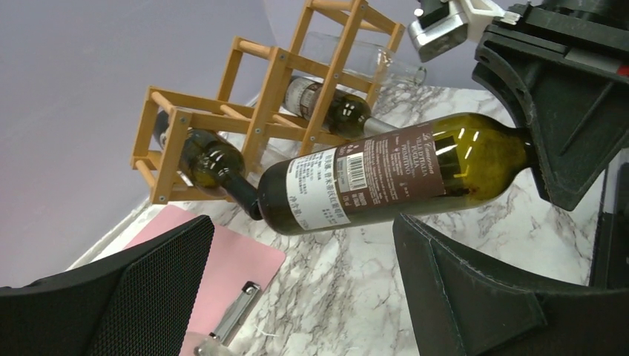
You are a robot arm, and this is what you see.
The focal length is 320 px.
estimated depth of the point at 70,88 (m)	0.535
camera range to the point at 125,114 (m)	0.618
closest between the point at 268,73 and the point at 416,285	point at 416,285
farther item, the point at 492,35 vs the point at 178,193	point at 178,193
